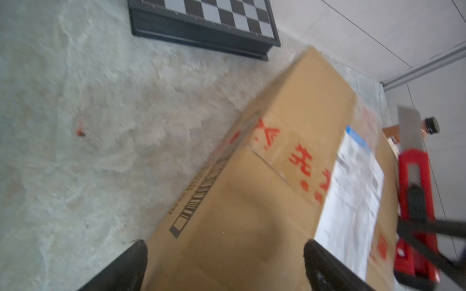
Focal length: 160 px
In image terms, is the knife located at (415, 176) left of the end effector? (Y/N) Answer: N.
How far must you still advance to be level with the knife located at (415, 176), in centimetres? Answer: 9.6 centimetres.
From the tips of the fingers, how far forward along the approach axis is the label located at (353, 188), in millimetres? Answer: 64 millimetres.
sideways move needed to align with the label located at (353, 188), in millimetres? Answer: Right: 126 millimetres.
